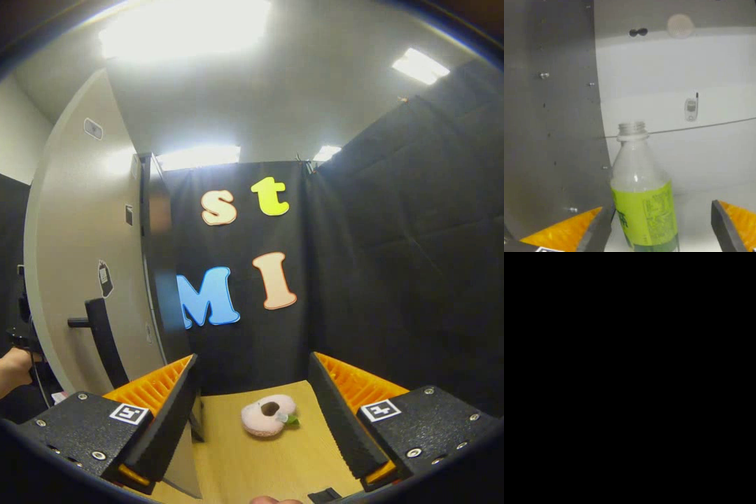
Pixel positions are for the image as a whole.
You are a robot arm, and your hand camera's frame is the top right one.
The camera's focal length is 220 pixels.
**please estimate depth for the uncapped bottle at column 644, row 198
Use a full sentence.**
The range from the camera to the uncapped bottle at column 644, row 198 is 198 mm.

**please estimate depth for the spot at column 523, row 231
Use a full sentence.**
The range from the camera to the spot at column 523, row 231 is 139 mm.

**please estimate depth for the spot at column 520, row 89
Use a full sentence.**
The range from the camera to the spot at column 520, row 89 is 166 mm.

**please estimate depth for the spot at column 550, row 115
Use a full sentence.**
The range from the camera to the spot at column 550, row 115 is 218 mm.

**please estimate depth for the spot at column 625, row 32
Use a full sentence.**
The range from the camera to the spot at column 625, row 32 is 400 mm.

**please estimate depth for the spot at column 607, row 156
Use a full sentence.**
The range from the camera to the spot at column 607, row 156 is 424 mm.

